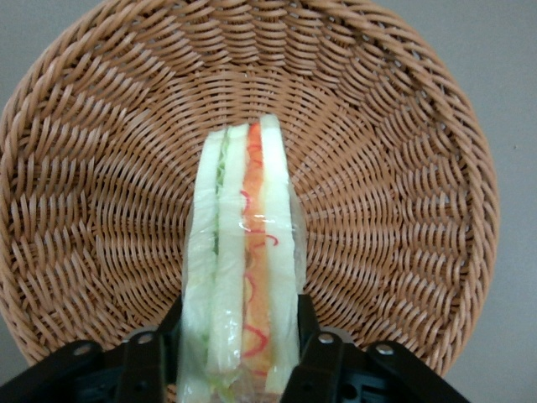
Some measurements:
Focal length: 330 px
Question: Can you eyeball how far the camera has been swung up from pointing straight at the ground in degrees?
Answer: 6°

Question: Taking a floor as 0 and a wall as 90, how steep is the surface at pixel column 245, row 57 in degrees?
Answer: 55°

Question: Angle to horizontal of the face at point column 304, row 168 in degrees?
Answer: 4°

